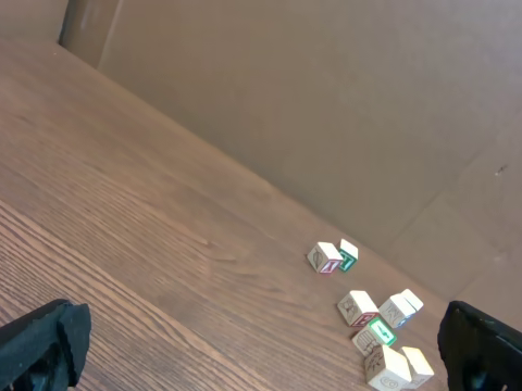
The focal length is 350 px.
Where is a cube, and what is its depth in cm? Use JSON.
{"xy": [357, 307], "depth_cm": 41.2}
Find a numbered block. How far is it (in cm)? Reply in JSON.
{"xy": [382, 370], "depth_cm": 34.7}
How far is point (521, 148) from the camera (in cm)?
51.5
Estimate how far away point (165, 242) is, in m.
0.373
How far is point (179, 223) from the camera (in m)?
0.411
